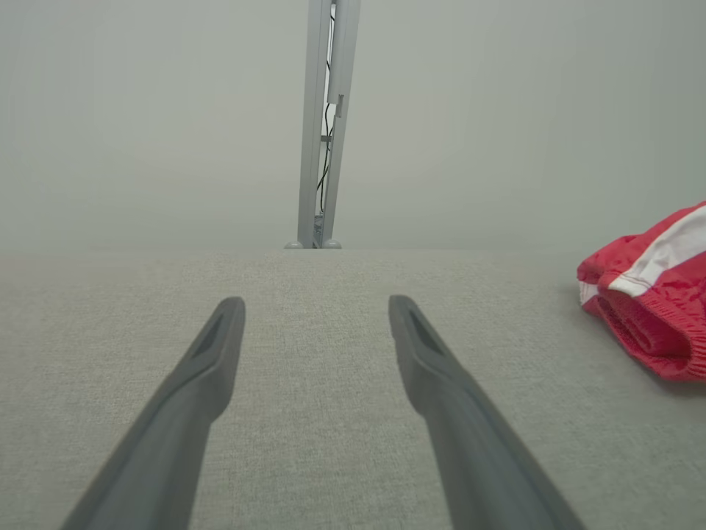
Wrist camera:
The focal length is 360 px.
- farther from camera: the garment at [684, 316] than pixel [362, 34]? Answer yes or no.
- no
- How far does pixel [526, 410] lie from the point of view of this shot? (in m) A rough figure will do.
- 0.23 metres
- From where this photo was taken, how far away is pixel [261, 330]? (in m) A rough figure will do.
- 0.26 metres
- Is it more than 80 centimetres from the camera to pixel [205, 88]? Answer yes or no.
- no
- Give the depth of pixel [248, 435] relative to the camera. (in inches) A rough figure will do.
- 7 inches
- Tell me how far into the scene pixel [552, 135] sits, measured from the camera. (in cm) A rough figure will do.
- 71 centimetres
